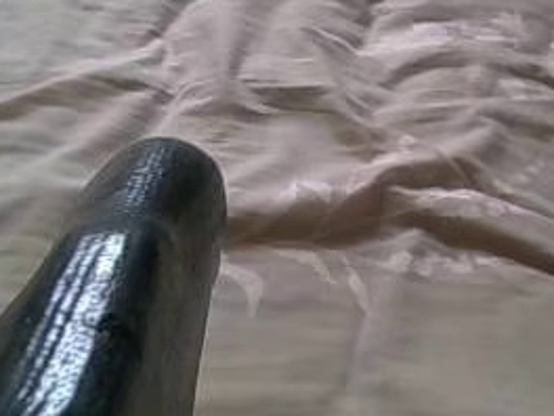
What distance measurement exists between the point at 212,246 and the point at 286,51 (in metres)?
0.493

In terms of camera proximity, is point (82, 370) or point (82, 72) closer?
point (82, 370)

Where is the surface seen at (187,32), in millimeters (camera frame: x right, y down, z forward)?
(-62, -123, 591)

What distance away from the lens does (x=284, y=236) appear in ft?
1.515

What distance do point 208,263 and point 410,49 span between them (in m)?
0.513

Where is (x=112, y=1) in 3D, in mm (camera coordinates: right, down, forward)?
(-119, -151, 615)

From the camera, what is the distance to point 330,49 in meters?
0.584

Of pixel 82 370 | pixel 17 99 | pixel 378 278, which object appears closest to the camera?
pixel 82 370

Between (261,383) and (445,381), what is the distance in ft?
0.285

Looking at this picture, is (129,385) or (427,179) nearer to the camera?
(129,385)

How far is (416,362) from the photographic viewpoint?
40.9 centimetres

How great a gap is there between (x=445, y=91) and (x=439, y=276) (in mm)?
157

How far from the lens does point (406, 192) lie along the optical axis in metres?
0.482

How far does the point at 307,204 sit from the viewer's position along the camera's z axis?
0.472m

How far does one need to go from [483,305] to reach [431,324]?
31 mm

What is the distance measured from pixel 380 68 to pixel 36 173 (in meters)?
0.233

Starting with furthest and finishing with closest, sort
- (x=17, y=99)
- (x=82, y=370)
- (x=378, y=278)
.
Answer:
(x=17, y=99) → (x=378, y=278) → (x=82, y=370)

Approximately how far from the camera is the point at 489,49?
1.930 ft

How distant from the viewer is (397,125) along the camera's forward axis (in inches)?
20.74

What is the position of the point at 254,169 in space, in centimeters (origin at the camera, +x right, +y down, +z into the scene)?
(-1.2, -2.3, 49.6)

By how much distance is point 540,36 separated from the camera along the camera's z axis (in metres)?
0.602

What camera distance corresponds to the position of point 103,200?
8.6cm
